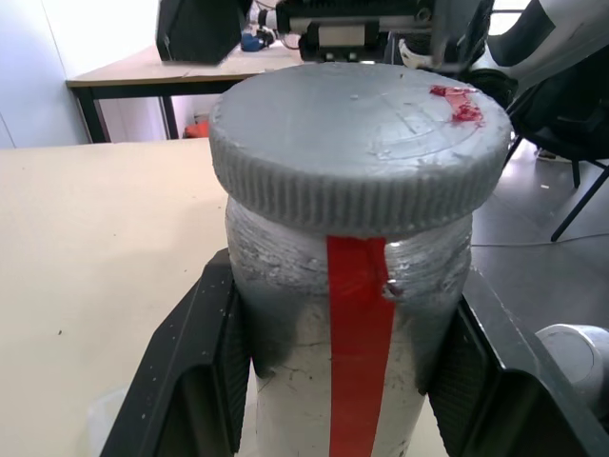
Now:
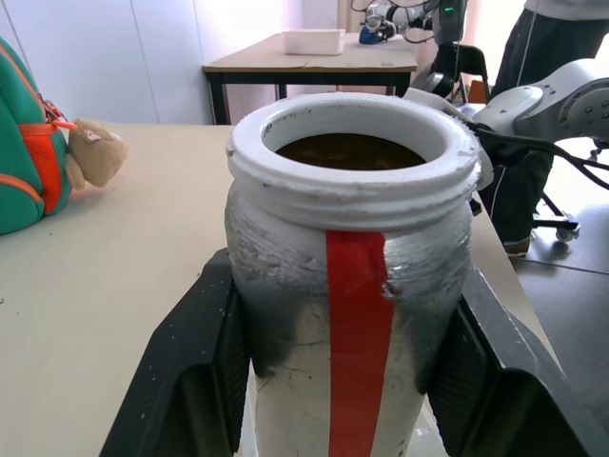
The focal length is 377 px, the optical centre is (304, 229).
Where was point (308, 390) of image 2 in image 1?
on the gripper
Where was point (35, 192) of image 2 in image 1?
out of view
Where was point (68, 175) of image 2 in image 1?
out of view
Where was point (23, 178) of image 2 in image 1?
out of view
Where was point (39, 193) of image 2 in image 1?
out of view
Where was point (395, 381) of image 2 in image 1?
on the gripper
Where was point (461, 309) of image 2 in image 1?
on the gripper
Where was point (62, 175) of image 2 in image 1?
out of view
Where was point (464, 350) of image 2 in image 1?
on the gripper
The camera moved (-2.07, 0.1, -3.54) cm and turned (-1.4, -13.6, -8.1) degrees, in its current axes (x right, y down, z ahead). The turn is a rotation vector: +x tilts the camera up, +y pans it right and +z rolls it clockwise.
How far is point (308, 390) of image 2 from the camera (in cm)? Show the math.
Same point in image 1: it moves with the camera, so can't triangulate
Depth ≈ 7.0 cm
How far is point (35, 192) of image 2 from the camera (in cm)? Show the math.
Same point in image 1: out of view, so can't triangulate
Depth ≈ 43.2 cm
